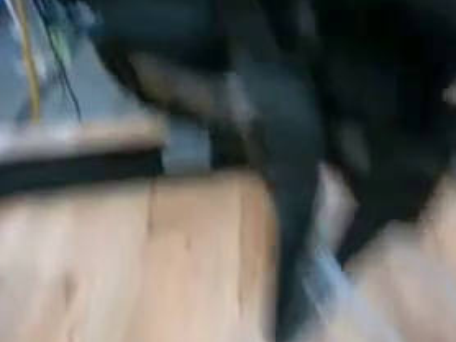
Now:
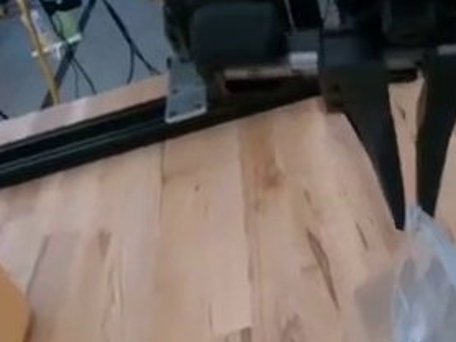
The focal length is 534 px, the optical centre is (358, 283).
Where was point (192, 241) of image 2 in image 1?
[175, 303]
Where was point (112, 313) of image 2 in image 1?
out of view
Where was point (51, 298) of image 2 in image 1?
out of view
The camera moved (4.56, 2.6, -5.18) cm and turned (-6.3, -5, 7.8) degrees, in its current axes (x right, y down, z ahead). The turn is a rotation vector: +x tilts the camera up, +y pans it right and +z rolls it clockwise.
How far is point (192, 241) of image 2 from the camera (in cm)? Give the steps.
Match in image 1: (175, 303)
Lens distortion: small
Corrected for the turn = (175, 303) rotated by (6.3, 5, -7.8) degrees = (226, 266)
Disparity in x = 226 - 192 = 34 px
Pixels from centre = 226 - 358 = -132 px
Depth = (focal length · move right - pixels from centre · move ahead) / disparity = (534 · 4.56 - (-132) · (-5.18)) / 34 = (2435.04 - 683.76) / 34 = 1751.28 / 34 = 51.5 cm
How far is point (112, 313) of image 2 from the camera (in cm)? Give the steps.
Match in image 1: out of view, so can't triangulate
Depth by eye ≈ 47.2 cm
